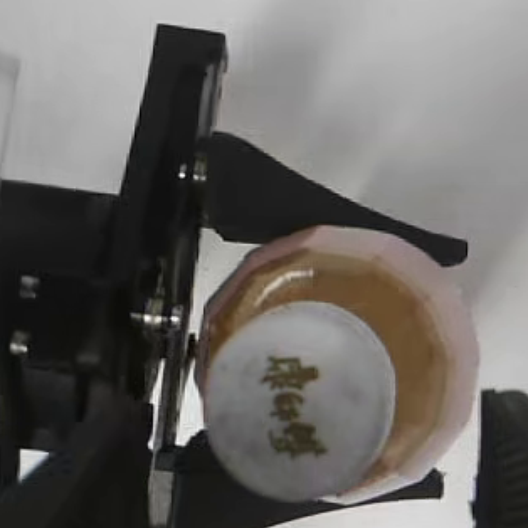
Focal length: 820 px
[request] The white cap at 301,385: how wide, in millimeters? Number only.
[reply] 28
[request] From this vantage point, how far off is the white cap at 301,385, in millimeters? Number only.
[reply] 117
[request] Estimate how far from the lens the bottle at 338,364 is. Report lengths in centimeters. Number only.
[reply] 11.8
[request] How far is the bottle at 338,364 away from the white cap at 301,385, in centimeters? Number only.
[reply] 0.6
